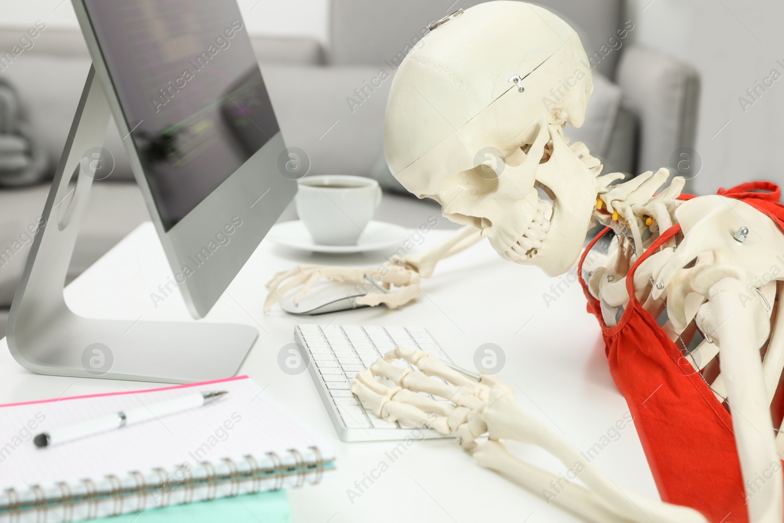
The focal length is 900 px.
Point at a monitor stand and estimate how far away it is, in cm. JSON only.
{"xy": [104, 338], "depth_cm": 81.2}
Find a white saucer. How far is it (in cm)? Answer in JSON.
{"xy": [364, 243], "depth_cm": 110.2}
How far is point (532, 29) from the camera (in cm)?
74.6
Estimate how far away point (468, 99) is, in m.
0.720
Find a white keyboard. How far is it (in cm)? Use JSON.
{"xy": [354, 359], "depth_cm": 79.5}
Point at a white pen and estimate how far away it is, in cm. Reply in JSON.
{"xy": [125, 419], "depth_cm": 62.2}
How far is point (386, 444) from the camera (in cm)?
68.9
